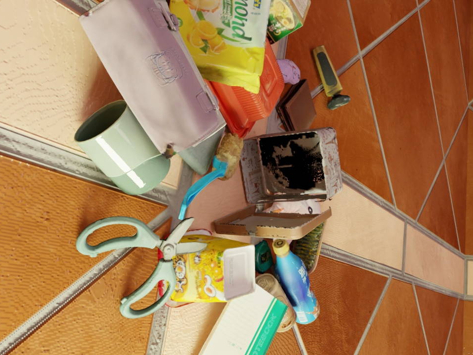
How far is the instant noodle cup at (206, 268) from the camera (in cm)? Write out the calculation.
Edges: (173, 266), (255, 266)
Real size parallel to the image plane: about 12.6 cm
Size in pixels = 255 - 173 = 82 px
Focal length: about 450 px
Distance from the camera = focal length * real size / size in pixels = 450 * 12.6 / 82 = 69.1 cm
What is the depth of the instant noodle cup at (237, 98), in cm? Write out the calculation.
Edges: (220, 112), (281, 71)
Real size parallel to the image plane: about 13.5 cm
Size in pixels = sqrt((281 - 220)^2 + (112 - 71)^2) = 73 px
Distance from the camera = focal length * real size / size in pixels = 450 * 13.5 / 73 = 83.2 cm
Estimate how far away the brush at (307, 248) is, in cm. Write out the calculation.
Edges: (290, 248), (324, 227)
Real size parallel to the image plane: about 8.9 cm
Size in pixels = sqrt((324 - 290)^2 + (248 - 227)^2) = 40 px
Distance from the camera = focal length * real size / size in pixels = 450 * 8.9 / 40 = 100.1 cm
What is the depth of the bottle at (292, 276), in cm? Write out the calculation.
Edges: (276, 239), (312, 322)
Real size parallel to the image plane: about 18.5 cm
Size in pixels = sqrt((312 - 276)^2 + (322 - 239)^2) = 90 px
Distance from the camera = focal length * real size / size in pixels = 450 * 18.5 / 90 = 92.5 cm
